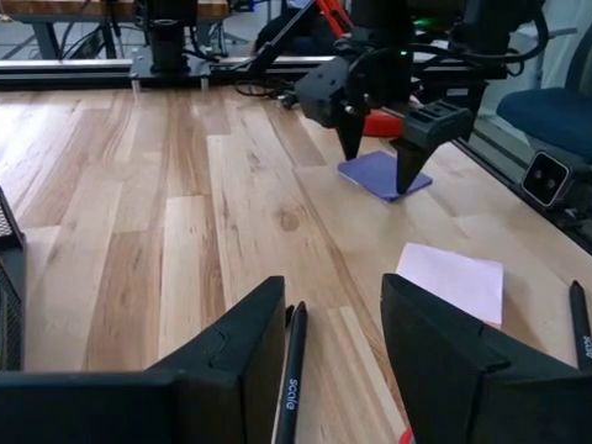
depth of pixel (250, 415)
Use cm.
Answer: That's 6.3 cm.
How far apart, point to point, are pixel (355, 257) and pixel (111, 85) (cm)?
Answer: It comes to 53.9 cm.
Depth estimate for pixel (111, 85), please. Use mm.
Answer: The camera is 655 mm from pixel (111, 85).
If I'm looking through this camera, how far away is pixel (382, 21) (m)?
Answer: Its depth is about 0.339 m.
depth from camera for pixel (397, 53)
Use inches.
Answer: 13.5 in.
